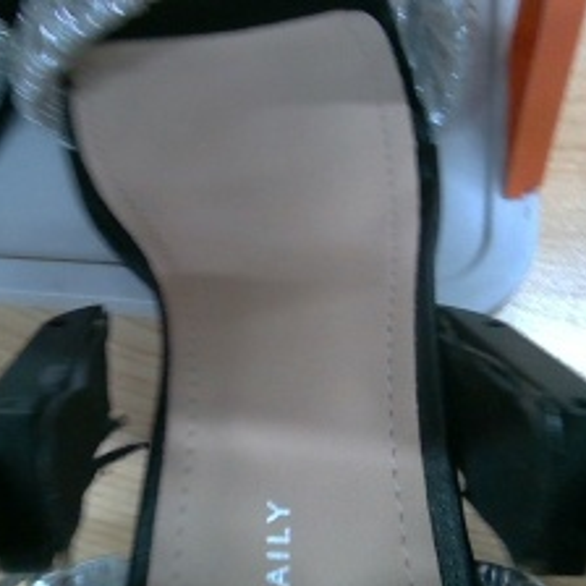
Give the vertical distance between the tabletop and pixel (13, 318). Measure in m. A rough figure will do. 0.00 meters
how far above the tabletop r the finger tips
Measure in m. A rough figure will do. 0.03 meters
